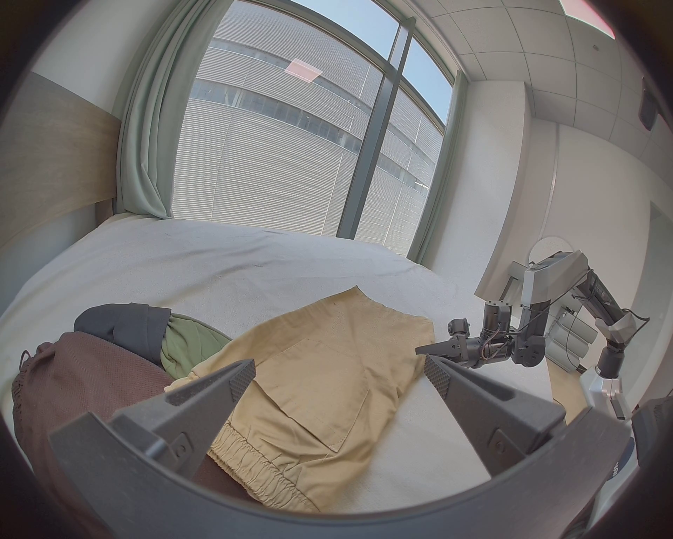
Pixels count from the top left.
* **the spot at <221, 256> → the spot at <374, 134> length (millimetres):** 1467
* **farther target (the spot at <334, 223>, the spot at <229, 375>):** spot at <334, 223>
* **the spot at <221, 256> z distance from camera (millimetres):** 502
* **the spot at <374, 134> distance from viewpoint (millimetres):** 1259
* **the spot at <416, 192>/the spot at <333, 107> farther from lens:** spot at <416, 192>
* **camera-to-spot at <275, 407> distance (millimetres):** 150
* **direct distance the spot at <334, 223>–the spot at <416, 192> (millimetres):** 1072
